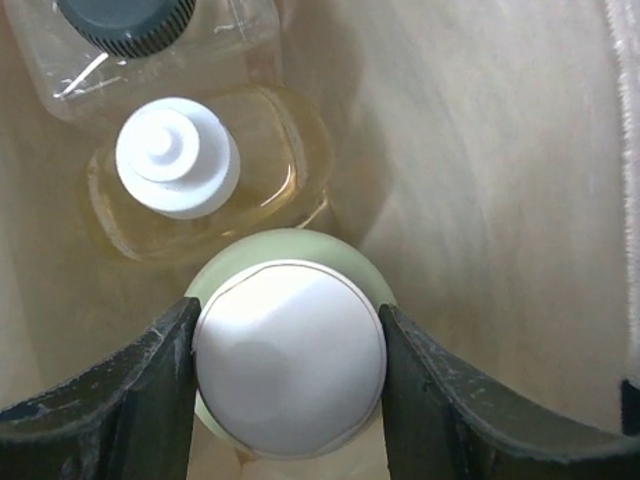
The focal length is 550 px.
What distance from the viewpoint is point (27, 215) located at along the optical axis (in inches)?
7.32

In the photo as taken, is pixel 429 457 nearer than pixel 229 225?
Yes

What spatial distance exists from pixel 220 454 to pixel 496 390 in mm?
241

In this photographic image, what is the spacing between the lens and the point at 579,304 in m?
0.123

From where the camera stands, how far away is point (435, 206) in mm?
211

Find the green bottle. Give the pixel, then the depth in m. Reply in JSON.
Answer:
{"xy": [289, 375], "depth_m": 0.123}

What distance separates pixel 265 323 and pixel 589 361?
0.235ft

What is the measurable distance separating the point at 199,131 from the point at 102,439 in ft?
0.262

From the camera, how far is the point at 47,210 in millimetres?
200

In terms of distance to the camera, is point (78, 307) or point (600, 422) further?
point (78, 307)

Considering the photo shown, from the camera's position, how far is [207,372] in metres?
0.122

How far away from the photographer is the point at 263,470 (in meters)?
0.310

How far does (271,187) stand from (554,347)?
90mm

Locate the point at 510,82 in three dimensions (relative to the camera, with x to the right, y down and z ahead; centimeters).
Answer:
(4.8, -4.0, 13.9)

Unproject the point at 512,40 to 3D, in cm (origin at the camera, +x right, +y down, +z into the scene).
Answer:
(4.6, -4.7, 13.1)

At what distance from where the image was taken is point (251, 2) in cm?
15.3

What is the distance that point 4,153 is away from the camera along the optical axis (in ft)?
0.596

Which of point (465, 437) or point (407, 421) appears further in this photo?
point (407, 421)
